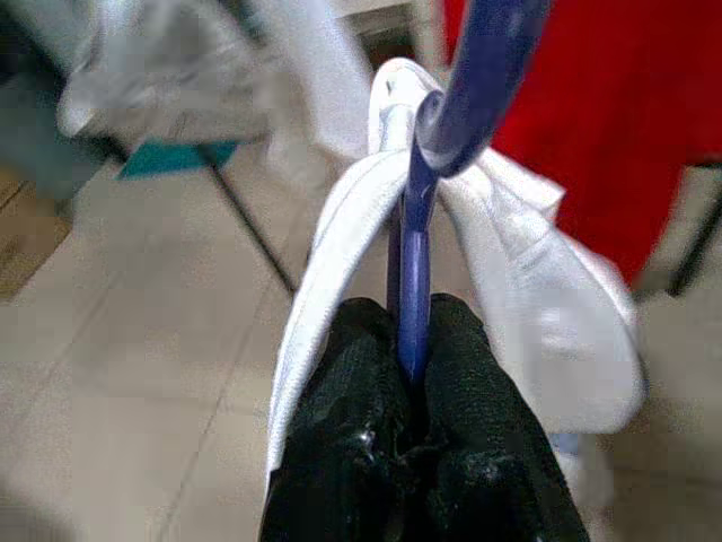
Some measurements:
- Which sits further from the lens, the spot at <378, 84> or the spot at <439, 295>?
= spot at <378, 84>
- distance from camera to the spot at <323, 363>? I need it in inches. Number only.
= 2.8
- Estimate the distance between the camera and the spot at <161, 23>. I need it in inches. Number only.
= 18.4
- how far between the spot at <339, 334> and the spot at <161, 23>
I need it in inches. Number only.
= 20.1
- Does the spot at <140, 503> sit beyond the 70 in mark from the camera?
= nope
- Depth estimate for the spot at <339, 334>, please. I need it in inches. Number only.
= 3.0
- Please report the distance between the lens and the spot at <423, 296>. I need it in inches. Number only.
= 3.0
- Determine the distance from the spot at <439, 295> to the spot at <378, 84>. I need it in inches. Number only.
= 4.3
